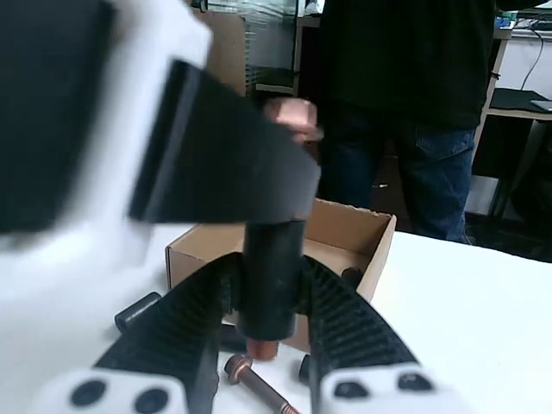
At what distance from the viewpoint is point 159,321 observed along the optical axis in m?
0.098

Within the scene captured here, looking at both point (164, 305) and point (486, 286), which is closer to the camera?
point (164, 305)

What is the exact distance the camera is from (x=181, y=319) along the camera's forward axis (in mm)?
99

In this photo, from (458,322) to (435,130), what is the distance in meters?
0.581

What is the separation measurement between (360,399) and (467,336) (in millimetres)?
265

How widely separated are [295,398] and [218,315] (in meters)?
0.168

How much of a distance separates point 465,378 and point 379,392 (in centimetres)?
22.8

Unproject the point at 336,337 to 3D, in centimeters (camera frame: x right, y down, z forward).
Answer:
(1.3, 3.1, 9.3)

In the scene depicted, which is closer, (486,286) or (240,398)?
(240,398)

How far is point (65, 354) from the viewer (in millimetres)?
254

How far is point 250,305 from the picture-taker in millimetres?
125

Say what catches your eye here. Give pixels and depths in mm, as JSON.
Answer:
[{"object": "black sleeve", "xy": [272, 246], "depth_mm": 119}]

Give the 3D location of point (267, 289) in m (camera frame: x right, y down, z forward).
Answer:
(-0.005, 0.026, 0.122)

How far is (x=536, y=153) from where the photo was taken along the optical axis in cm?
170.5

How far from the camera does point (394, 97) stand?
85.0cm

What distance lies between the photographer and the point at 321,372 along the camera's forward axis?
82 mm

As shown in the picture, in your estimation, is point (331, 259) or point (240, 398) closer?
point (240, 398)

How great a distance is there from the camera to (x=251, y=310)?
0.125 metres
